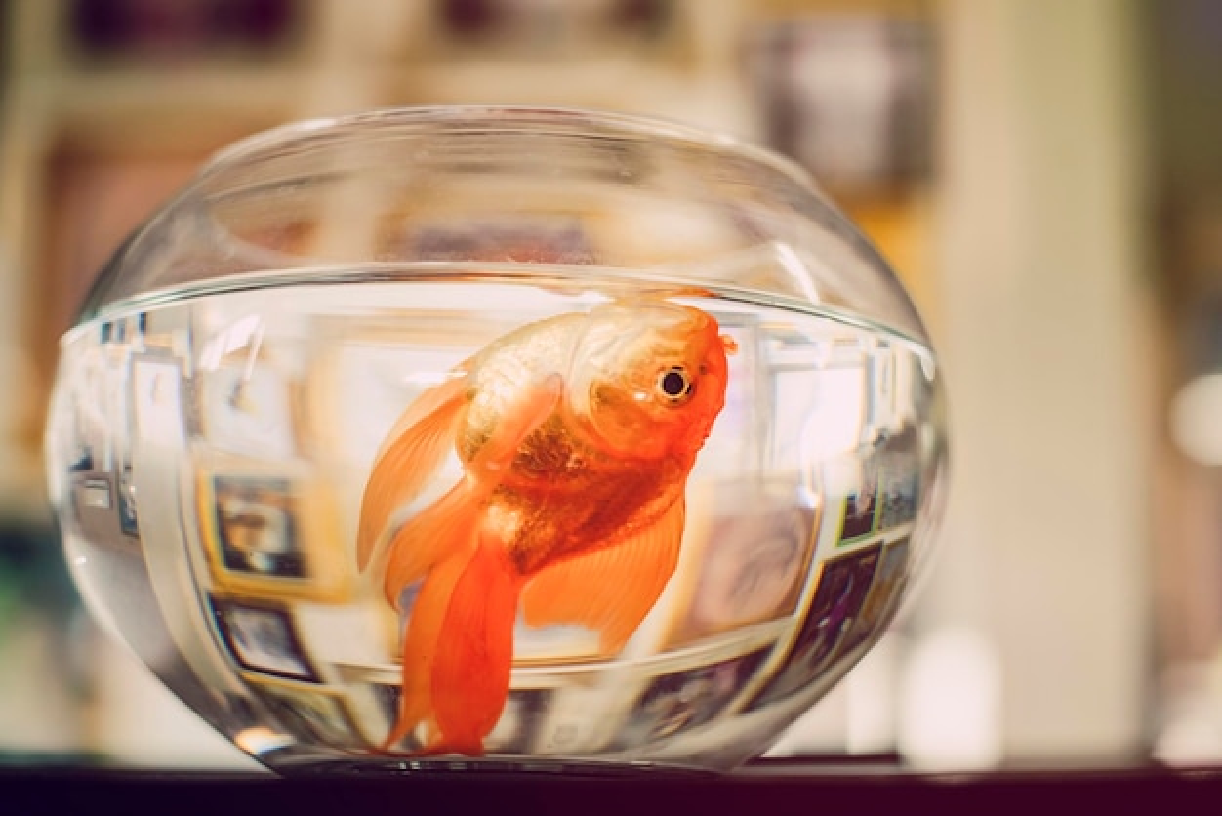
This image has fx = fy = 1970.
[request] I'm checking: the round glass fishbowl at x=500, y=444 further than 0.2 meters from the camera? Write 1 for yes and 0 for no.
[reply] 1
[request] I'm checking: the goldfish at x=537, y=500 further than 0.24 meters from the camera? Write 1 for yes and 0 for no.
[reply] 1
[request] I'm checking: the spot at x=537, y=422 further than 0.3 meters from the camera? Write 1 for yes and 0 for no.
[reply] 1
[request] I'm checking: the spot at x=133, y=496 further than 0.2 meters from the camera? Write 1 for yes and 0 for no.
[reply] 1
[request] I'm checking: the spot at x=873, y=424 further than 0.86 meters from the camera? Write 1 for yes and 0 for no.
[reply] 0
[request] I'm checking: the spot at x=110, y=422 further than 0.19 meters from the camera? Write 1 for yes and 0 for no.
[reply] 1
